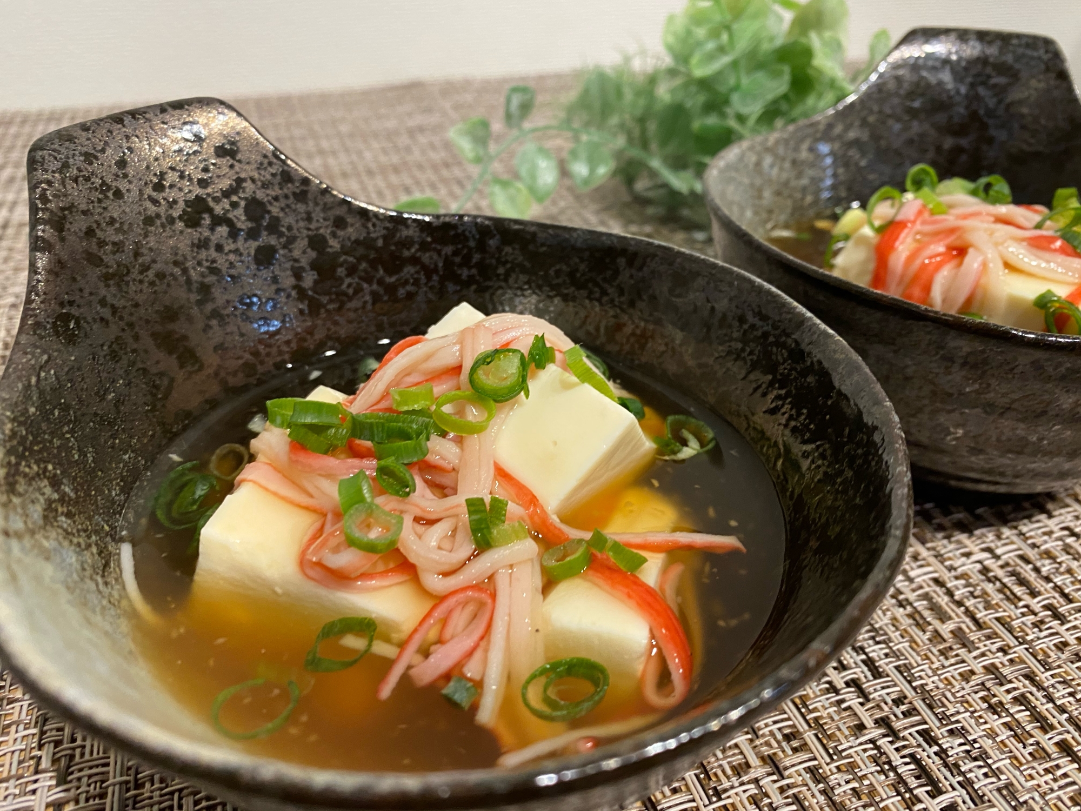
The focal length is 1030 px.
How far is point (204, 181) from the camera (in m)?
0.20
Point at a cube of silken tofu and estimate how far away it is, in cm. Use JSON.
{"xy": [275, 571], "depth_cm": 16.3}
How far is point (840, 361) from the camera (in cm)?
17.0
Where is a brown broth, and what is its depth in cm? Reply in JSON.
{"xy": [424, 715], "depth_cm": 15.1}
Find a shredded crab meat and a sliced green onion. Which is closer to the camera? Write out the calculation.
Shredded crab meat: at (444, 540), depth ≈ 16.6 cm
Sliced green onion: at (259, 729), depth ≈ 14.6 cm
Depths: 14.6 < 16.6
Closer to the camera: sliced green onion
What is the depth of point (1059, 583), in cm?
19.3
